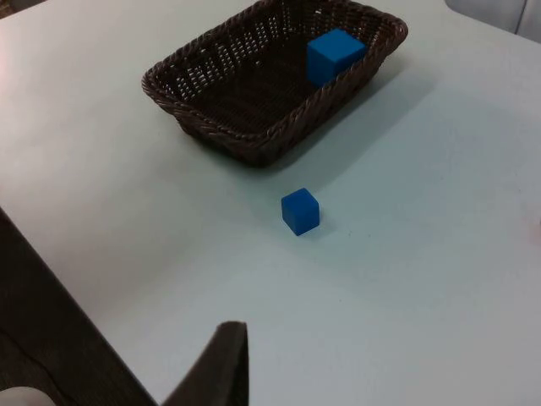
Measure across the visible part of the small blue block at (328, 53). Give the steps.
Real size ~ 6.4 cm
Edge pixels: (307, 70), (352, 37)
Size in pixels = sqrt((352 - 307)**2 + (70 - 37)**2) = 56 px
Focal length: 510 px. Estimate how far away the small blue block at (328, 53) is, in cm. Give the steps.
Distance from the camera = focal length * real size / size in pixels = 510 * 6.4 / 56 = 58.3 cm
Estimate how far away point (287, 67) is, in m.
0.679
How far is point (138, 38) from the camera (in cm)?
77.0
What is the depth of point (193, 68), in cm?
61.9
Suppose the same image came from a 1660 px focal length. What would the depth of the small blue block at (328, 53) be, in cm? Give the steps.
Distance from the camera = focal length * real size / size in pixels = 1660 * 6.4 / 56 = 189.7 cm
